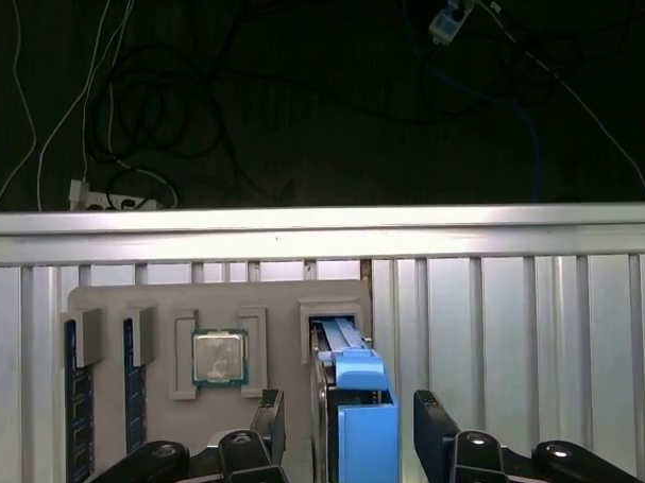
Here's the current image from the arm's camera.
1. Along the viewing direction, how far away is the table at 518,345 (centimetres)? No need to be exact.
30 centimetres
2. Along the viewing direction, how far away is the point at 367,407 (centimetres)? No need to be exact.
14 centimetres
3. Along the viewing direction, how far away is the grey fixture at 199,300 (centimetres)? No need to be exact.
29 centimetres
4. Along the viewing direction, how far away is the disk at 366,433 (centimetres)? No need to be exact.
14 centimetres
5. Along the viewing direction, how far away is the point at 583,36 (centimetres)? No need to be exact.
115 centimetres
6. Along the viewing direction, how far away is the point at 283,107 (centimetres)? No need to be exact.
113 centimetres
